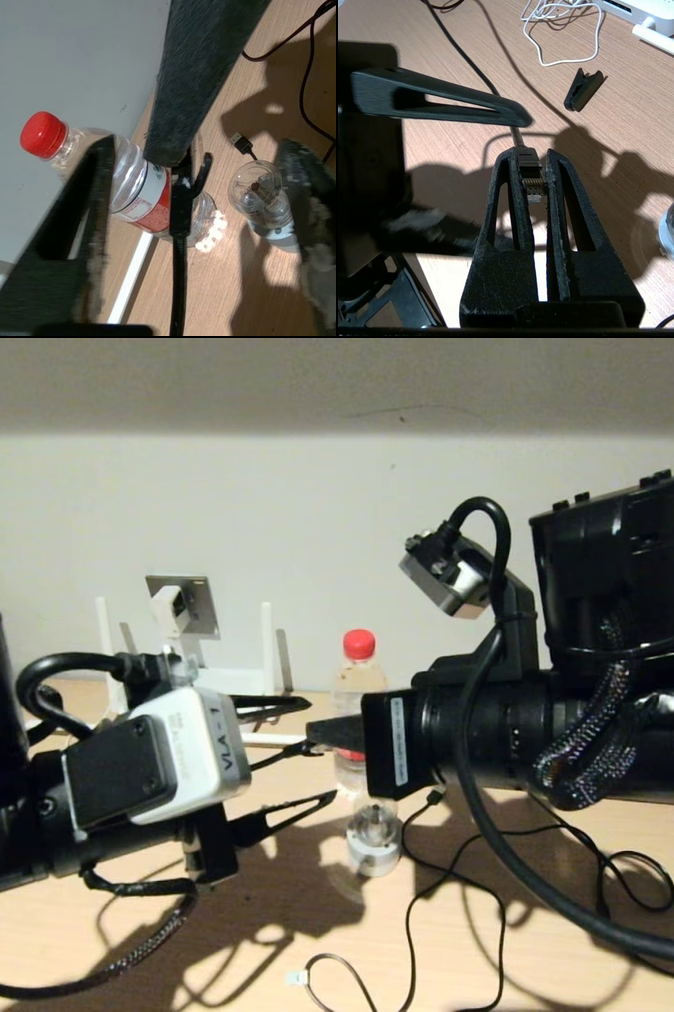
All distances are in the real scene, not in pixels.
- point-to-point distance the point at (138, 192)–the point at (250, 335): 16 cm
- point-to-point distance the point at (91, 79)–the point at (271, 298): 35 cm
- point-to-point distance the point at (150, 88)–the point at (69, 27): 16 cm
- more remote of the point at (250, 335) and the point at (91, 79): The point at (91, 79)
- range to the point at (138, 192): 32 cm
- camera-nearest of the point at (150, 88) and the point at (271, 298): The point at (271, 298)
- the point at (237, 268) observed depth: 37 cm
